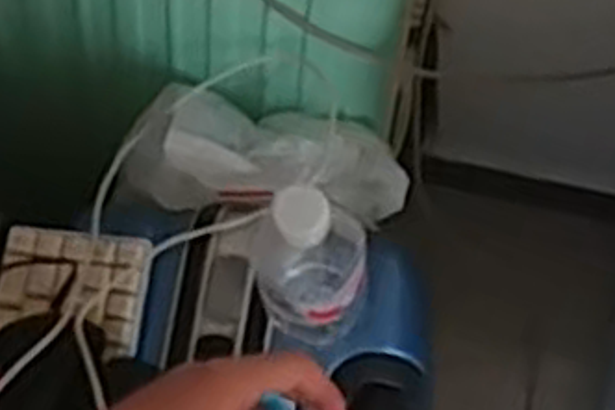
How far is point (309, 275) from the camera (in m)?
0.734
